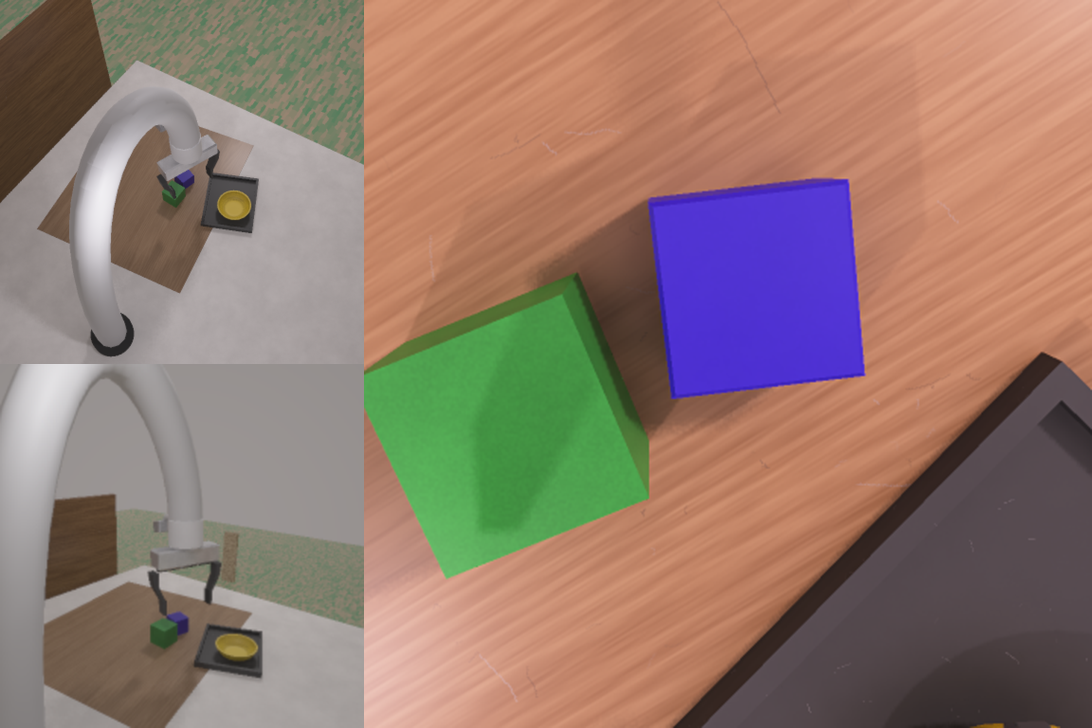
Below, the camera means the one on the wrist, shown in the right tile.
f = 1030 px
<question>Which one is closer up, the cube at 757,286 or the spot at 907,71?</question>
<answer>The cube at 757,286 sits closer.</answer>
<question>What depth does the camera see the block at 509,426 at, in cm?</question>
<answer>It's about 18.1 cm away.</answer>
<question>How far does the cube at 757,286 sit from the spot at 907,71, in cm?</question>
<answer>Straight line: 6.4 cm.</answer>
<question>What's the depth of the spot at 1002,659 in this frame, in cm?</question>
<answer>Close to 23.7 cm.</answer>
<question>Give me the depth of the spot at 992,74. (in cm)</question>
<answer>21.6 cm or so.</answer>
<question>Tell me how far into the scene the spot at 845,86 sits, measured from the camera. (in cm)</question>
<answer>The depth is 21.4 cm.</answer>
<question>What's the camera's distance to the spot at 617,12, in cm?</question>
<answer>Somewhere near 20.8 cm.</answer>
